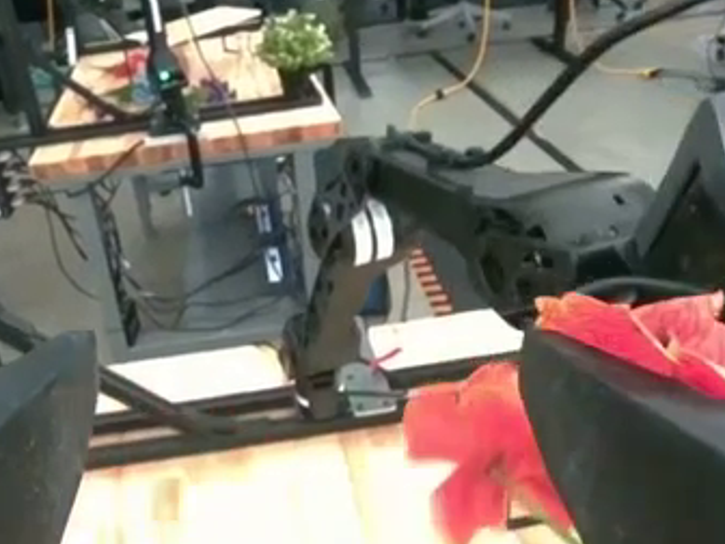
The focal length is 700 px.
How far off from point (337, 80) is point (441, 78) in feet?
2.207

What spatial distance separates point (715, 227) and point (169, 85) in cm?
166.0

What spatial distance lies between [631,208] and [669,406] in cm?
21.8

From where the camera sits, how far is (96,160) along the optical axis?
5.307 ft

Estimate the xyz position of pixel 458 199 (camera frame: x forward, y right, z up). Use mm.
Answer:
(364, 47, 37)

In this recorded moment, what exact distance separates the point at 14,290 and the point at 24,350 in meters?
2.097

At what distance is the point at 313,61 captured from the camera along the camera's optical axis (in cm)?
178.3

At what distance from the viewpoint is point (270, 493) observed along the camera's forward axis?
0.760 m

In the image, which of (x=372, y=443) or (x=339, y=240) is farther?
(x=372, y=443)

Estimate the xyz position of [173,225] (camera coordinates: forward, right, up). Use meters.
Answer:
(2.709, -0.753, 0.184)

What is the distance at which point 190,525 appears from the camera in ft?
2.376

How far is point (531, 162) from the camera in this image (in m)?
3.473

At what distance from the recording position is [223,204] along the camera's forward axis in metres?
2.649

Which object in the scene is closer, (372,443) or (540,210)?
(540,210)

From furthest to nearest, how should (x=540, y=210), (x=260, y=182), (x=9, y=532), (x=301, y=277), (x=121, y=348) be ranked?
1. (x=260, y=182)
2. (x=301, y=277)
3. (x=121, y=348)
4. (x=540, y=210)
5. (x=9, y=532)

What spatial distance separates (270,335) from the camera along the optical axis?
2.023m

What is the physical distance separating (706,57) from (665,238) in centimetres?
480.1

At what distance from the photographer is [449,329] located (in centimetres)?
97.9

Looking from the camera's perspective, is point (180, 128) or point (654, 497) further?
point (180, 128)

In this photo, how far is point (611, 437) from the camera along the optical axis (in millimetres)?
90

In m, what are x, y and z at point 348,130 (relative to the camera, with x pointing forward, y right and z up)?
(3.909, -0.090, 0.789)

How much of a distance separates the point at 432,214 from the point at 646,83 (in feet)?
13.983

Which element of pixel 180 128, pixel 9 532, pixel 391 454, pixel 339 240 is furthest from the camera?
pixel 180 128
